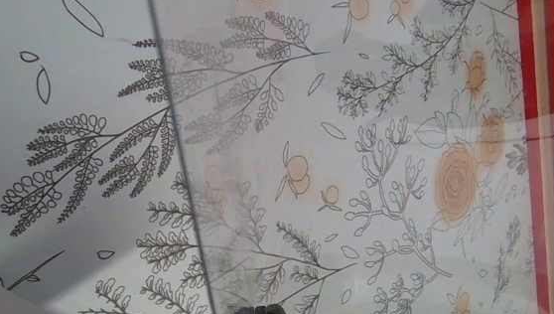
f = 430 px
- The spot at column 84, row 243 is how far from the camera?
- about 10.2 cm
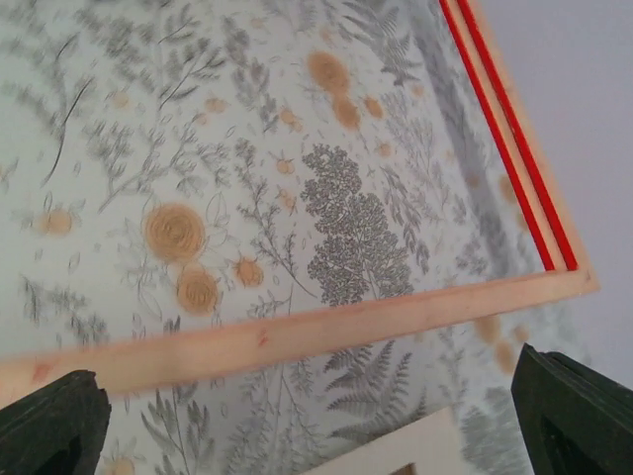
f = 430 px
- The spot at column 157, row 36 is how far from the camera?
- about 30.3 cm
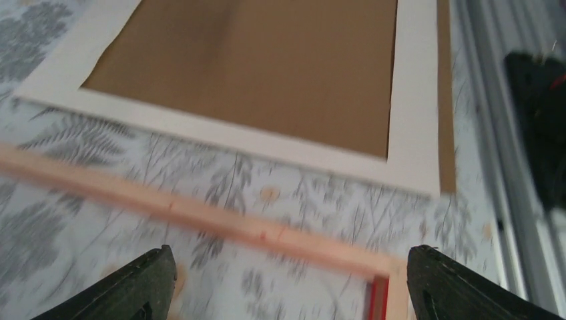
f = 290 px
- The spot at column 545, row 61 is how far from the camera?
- about 34.5 cm
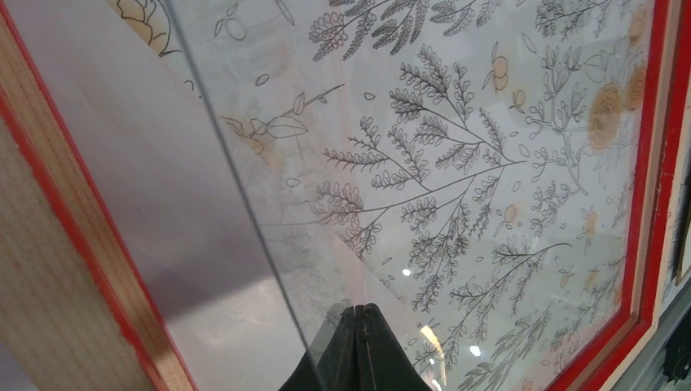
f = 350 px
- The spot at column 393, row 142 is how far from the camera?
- about 12.3 cm
